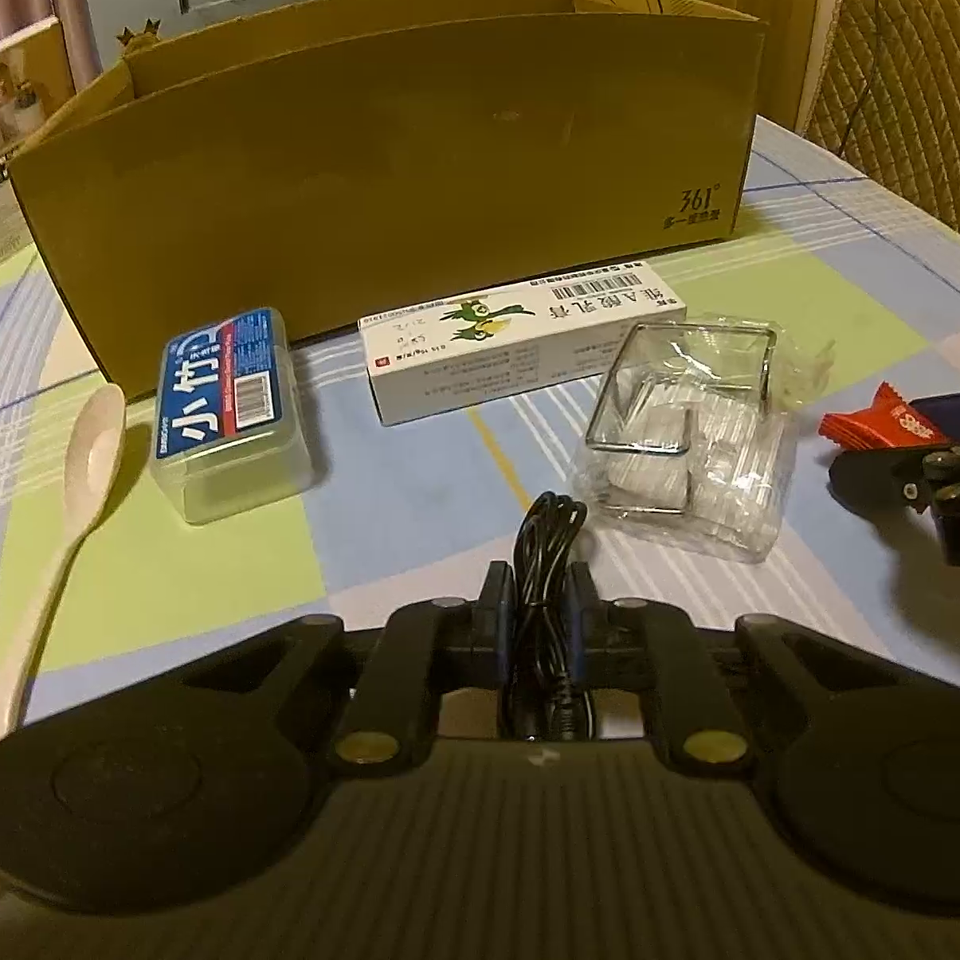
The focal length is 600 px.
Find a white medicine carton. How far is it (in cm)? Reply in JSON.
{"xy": [516, 347], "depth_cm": 21.5}
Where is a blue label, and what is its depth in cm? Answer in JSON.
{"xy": [229, 419], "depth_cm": 17.9}
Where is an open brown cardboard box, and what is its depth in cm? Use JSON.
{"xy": [389, 164], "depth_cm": 20.9}
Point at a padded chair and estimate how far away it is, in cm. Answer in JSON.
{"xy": [946, 100], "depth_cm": 59.7}
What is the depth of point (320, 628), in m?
0.091
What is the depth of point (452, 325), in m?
0.219
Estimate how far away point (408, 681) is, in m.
0.076
